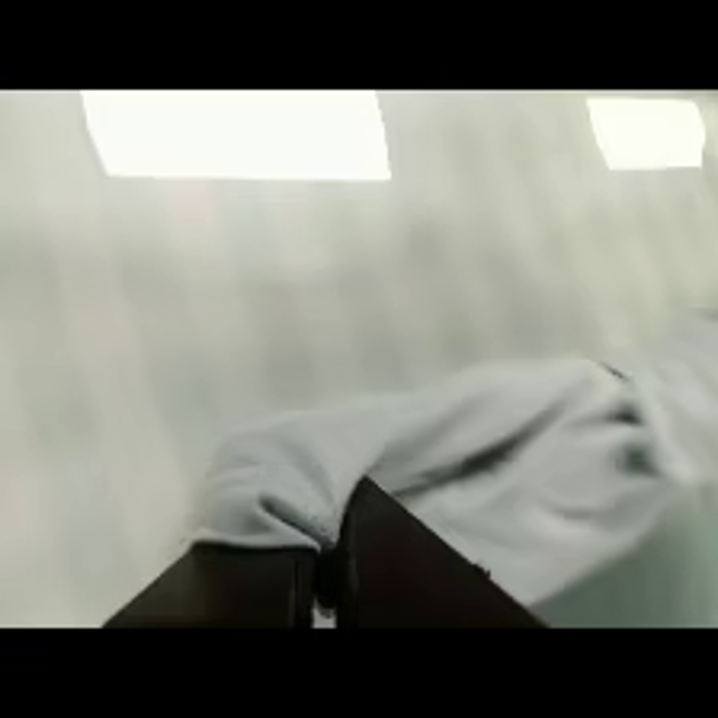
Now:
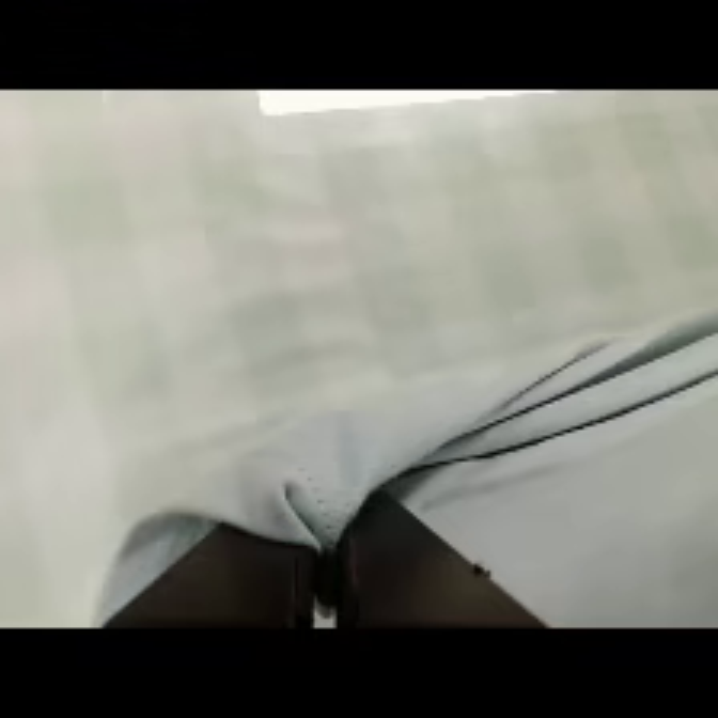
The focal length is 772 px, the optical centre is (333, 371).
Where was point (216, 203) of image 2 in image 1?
out of view
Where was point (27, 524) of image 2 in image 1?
out of view
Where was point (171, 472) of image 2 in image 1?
out of view
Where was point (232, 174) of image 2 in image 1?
out of view
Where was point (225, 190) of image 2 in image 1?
out of view
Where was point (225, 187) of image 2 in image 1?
out of view
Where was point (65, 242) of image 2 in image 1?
out of view
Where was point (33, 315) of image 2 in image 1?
out of view
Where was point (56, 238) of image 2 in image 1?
out of view
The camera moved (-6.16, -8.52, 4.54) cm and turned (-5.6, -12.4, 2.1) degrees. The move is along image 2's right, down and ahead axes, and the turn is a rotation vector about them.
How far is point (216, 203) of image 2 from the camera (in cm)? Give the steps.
Match in image 1: out of view, so can't triangulate
Depth by eye: about 41.0 cm
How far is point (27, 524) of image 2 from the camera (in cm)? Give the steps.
Match in image 1: out of view, so can't triangulate
Depth by eye: about 33.8 cm
